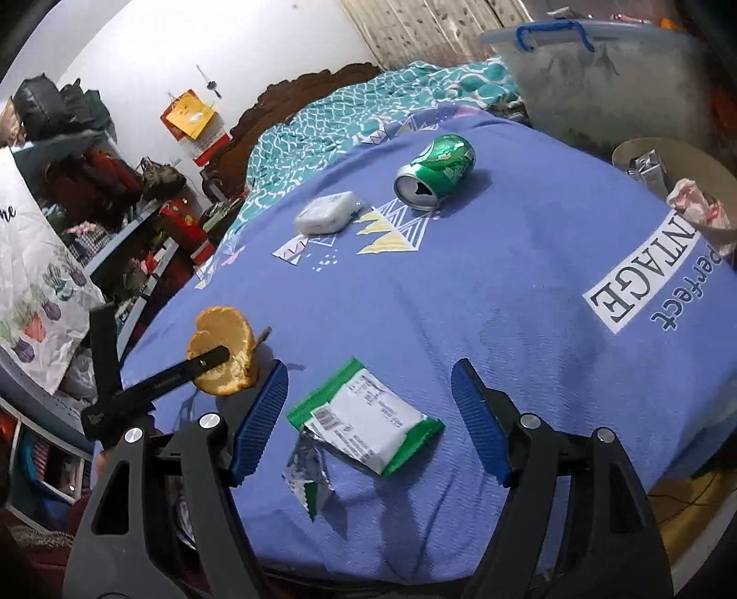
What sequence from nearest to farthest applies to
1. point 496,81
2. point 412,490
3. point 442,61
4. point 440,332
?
point 412,490
point 440,332
point 496,81
point 442,61

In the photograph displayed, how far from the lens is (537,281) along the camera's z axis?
0.170 meters

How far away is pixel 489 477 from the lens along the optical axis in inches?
4.27

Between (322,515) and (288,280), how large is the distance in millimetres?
278

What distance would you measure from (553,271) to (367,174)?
0.421m

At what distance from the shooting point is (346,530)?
0.121 m

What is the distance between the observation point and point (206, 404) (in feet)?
0.865

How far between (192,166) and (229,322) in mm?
2433

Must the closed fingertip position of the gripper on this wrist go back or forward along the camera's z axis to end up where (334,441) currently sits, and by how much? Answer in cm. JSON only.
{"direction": "forward", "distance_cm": 2.2}

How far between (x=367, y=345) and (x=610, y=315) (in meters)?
0.172

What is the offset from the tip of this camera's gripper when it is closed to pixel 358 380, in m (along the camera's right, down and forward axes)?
(-0.008, 0.020, 0.059)

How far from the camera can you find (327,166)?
664 mm

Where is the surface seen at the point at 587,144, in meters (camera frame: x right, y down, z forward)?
(0.421, -0.293, 0.363)

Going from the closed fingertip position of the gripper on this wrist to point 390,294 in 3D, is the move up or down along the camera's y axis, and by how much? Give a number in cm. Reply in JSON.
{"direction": "up", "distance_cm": 3.9}

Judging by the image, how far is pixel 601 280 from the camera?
14.1 centimetres

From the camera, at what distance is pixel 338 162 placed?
0.651 metres

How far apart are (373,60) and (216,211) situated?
1.874m

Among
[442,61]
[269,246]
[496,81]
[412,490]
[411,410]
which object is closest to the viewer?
[412,490]

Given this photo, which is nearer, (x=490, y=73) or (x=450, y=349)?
(x=450, y=349)

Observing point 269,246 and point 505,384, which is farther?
point 269,246

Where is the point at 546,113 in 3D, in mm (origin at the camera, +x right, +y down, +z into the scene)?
(369, -381, 408)

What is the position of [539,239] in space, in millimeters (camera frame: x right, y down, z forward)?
(134, -45, 191)

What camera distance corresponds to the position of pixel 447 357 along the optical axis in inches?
6.74

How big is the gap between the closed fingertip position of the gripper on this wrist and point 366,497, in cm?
7.6

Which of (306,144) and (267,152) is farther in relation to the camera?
(267,152)

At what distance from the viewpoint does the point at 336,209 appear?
1.198 feet

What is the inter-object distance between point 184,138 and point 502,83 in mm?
2393
